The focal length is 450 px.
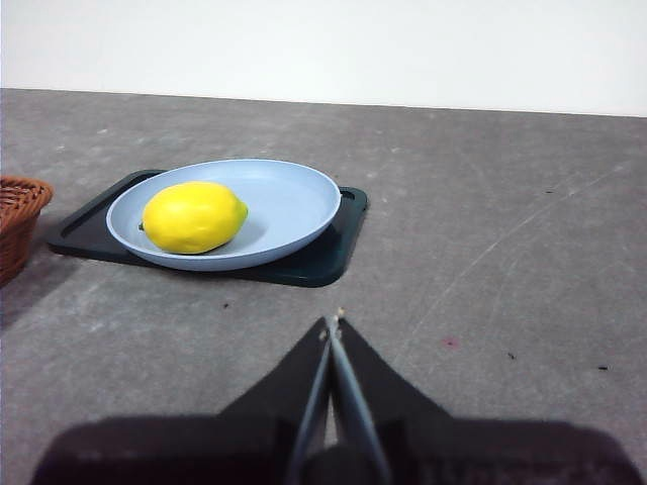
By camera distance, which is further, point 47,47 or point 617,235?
point 47,47

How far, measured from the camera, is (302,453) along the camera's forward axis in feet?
0.268

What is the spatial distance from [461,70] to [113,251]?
0.575 metres

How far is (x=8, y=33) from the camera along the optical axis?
2.698 ft

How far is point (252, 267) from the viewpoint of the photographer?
360 mm

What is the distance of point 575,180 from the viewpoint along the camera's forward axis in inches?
19.90

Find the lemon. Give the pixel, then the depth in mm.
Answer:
(194, 216), 342 mm

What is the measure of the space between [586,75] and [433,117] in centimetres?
23.1

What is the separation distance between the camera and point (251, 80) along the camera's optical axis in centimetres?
78.3

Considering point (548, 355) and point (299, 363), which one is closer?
point (299, 363)

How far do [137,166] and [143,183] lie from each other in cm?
13.5

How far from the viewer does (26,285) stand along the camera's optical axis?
35.6 centimetres

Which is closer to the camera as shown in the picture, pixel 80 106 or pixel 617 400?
pixel 617 400

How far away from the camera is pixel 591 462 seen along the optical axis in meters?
0.053

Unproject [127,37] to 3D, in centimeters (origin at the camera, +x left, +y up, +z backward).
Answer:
(35.0, 35.0, -78.8)

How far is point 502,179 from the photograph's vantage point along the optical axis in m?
0.511

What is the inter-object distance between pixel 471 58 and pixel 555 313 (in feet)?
1.656

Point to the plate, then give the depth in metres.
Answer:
[293, 197], 0.451 metres

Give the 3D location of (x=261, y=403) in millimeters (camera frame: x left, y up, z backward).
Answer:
(13, -30, -83)
